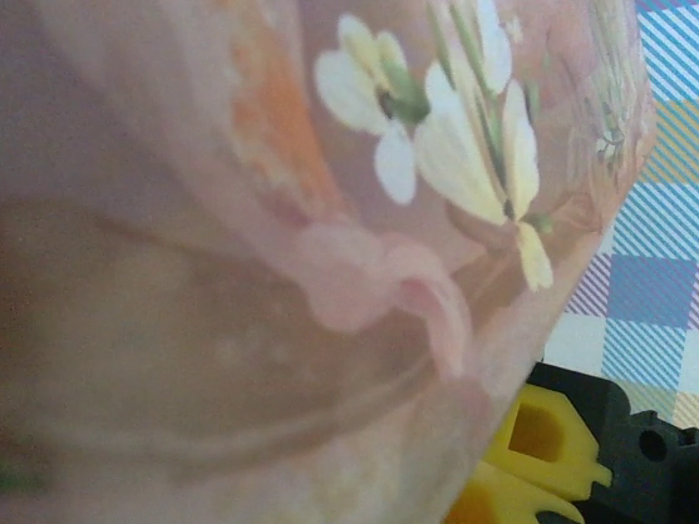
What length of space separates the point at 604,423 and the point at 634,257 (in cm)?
56.7

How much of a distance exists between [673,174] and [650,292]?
0.143 m

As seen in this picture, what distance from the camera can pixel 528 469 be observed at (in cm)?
8.8

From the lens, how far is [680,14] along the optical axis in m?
0.488

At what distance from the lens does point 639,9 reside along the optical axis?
50.4cm

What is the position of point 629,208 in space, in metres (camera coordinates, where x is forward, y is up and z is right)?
(0.570, 0.062, 0.326)

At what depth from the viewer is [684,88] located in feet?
1.656

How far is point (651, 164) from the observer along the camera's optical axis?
54.3 cm

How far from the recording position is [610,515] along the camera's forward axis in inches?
3.49

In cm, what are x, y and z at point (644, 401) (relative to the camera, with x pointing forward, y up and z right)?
(63.5, -18.4, 38.7)

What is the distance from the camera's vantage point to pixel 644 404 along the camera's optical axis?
0.636m

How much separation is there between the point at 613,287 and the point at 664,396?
0.160 meters

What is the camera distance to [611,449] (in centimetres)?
9.5

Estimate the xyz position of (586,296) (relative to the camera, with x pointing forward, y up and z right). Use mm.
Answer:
(629, -45, 306)

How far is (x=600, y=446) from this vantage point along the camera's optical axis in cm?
9.4
